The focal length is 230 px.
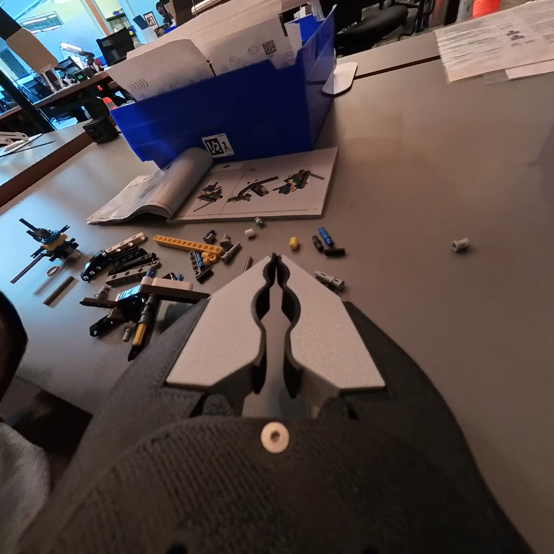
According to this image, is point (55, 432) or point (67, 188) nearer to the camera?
point (55, 432)

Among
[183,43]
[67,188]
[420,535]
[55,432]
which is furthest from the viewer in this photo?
[67,188]

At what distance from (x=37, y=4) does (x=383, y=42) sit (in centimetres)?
637.7

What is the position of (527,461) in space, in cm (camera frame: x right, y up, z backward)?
(10.3, -7.6, -9.6)

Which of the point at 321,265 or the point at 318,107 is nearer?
the point at 321,265

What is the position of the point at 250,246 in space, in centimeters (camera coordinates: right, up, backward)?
(-2.6, 3.0, -22.7)

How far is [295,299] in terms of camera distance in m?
0.097

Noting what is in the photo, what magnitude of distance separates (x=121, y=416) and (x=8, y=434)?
0.210m

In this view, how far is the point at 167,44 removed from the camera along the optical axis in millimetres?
233

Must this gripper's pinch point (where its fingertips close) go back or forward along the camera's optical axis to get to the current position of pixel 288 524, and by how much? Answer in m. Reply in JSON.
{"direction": "back", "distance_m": 0.114}

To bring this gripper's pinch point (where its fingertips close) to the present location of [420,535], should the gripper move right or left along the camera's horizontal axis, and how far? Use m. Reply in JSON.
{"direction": "right", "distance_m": 0.024}

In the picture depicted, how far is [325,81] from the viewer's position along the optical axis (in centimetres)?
32.9

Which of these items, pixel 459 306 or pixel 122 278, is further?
pixel 122 278

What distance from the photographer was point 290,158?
0.992 ft

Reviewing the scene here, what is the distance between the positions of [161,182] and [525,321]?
0.373 m

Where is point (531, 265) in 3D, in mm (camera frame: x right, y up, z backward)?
(156, 7, -142)

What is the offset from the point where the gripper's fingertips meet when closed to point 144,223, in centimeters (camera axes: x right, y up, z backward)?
(-17.8, 5.7, -16.0)

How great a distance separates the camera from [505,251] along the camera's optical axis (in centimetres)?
15.2

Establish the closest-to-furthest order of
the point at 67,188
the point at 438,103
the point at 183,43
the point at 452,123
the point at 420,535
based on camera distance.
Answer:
the point at 420,535
the point at 183,43
the point at 452,123
the point at 438,103
the point at 67,188

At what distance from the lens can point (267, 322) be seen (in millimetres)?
170

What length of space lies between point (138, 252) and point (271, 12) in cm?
25.7

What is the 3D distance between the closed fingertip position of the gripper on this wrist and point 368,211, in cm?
11.0

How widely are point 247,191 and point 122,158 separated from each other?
43.7cm

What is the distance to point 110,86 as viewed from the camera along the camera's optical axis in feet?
6.050

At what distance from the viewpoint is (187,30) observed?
24.4cm

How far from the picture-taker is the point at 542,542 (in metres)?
0.083

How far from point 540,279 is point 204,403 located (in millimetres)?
191
